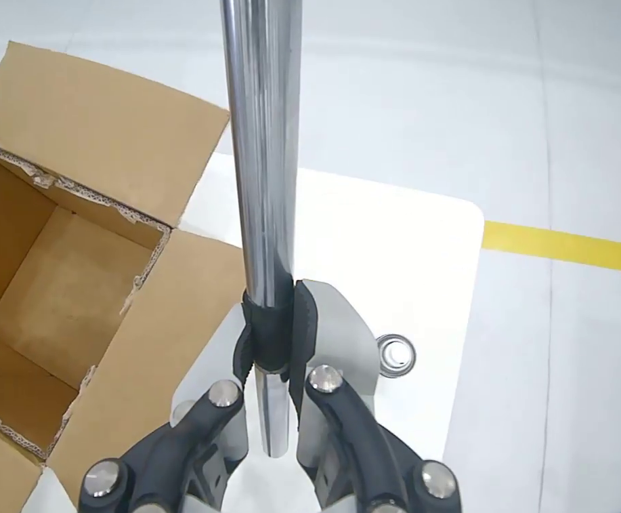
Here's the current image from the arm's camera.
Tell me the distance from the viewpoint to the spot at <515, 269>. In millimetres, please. 1040 millimetres
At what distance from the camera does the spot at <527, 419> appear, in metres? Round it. 0.88 metres
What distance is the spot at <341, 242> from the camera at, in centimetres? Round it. 45 centimetres
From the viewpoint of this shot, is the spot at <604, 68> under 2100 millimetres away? yes
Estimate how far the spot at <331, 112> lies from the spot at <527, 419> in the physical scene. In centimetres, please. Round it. 117 centimetres
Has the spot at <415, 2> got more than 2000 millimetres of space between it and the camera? no
